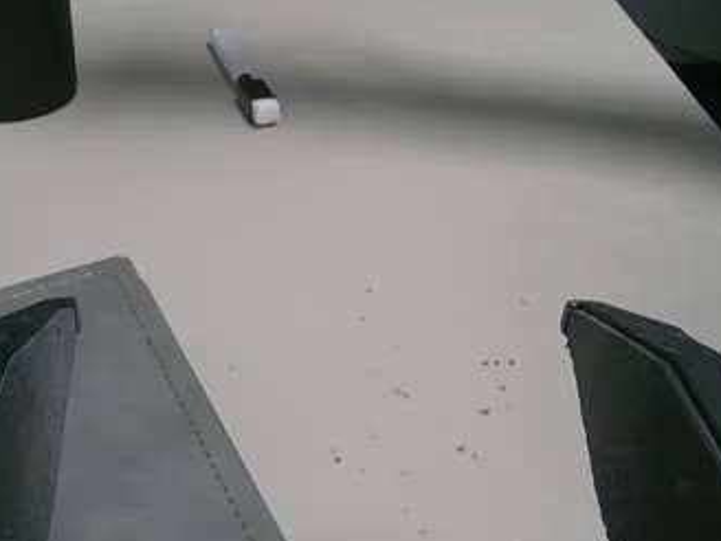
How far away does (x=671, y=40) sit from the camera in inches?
86.67

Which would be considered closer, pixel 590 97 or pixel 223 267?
pixel 223 267

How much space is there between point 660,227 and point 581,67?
153mm

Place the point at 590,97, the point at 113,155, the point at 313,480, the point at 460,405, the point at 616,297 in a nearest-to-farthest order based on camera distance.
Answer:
the point at 313,480 < the point at 460,405 < the point at 616,297 < the point at 113,155 < the point at 590,97

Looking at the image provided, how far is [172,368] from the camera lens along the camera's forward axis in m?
0.213

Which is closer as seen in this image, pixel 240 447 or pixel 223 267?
pixel 240 447

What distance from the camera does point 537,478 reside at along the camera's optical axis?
22.7cm

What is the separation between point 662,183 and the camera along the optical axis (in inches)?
14.14

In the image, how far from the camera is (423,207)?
337 mm

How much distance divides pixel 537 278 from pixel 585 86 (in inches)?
6.70

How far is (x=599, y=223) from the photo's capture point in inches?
13.08

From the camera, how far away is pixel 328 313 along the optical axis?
0.280 metres

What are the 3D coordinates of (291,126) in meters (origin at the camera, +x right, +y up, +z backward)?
(-0.032, 0.065, -0.391)

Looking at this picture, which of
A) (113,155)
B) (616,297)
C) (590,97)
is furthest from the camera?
(590,97)

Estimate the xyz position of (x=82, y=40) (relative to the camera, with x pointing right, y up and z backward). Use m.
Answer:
(-0.158, 0.131, -0.476)

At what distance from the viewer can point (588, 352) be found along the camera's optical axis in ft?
0.397

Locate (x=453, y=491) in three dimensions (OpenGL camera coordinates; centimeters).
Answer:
(2.3, -5.6, -22.2)

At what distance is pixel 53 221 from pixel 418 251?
0.138 meters

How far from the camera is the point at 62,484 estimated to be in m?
0.178

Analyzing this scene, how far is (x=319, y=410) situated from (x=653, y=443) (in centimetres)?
15.0

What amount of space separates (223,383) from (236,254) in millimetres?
69

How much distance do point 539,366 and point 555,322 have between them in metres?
0.024

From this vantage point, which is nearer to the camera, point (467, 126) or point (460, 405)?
point (460, 405)
